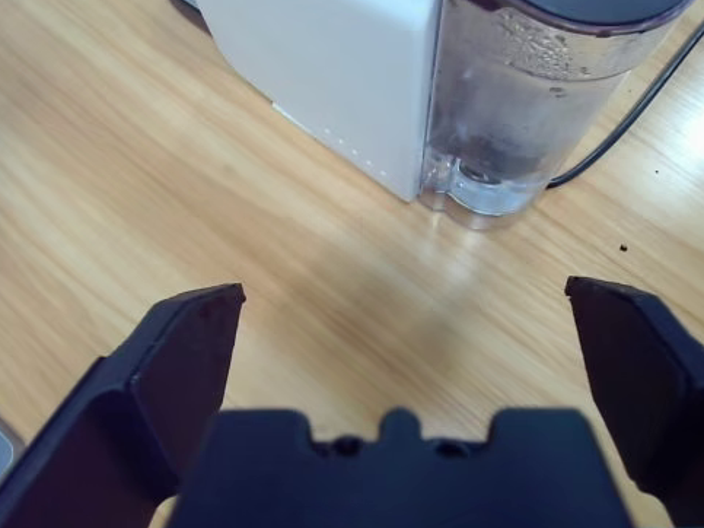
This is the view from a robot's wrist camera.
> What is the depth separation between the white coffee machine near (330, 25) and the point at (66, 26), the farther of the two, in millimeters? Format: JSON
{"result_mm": 163}
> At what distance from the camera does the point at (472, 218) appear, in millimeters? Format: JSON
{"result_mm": 278}
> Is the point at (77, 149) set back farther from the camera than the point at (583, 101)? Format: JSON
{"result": true}
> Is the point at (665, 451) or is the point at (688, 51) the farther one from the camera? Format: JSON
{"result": "point at (688, 51)"}
